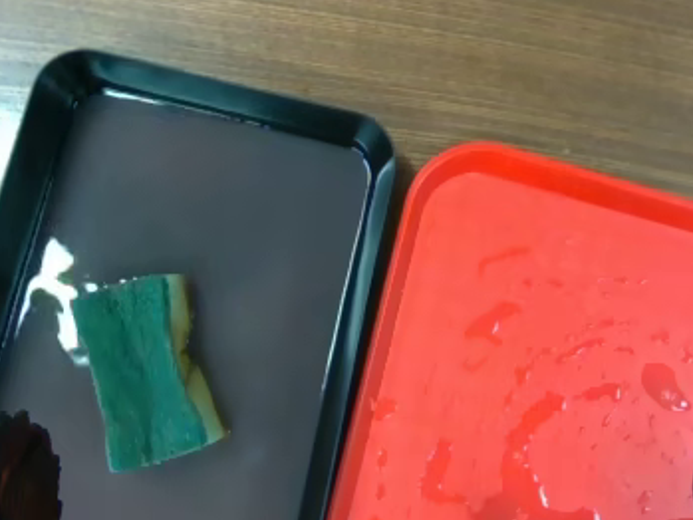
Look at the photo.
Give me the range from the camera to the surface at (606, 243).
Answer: 37.7 cm from the camera.
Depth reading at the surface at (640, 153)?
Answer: It's 38.8 cm away.
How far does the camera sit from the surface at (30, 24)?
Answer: That's 36.3 cm.
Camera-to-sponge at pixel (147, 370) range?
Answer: 32.2 cm or so.
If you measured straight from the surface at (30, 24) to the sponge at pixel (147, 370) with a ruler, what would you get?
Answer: Estimated: 20.7 cm.
